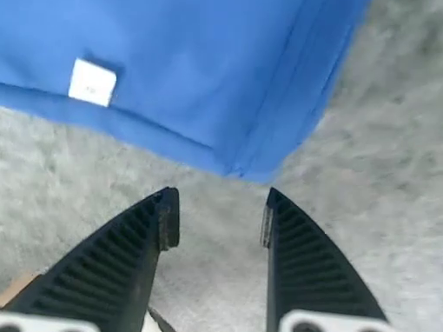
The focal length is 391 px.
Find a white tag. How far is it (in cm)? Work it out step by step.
Position in the image: (91, 83)
Edges: (72, 77), (113, 87)
Size in the image = √((113 - 72)² + (87 - 77)²) = 42 px
Physical size ≈ 1.7 cm
Depth = focal length × physical size / size in the image = 391 × 1.7 / 42 = 15.8 cm
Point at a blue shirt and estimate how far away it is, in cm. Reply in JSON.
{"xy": [183, 15], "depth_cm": 13.8}
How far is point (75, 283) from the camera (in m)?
0.09
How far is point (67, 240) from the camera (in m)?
0.21
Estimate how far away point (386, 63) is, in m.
0.14
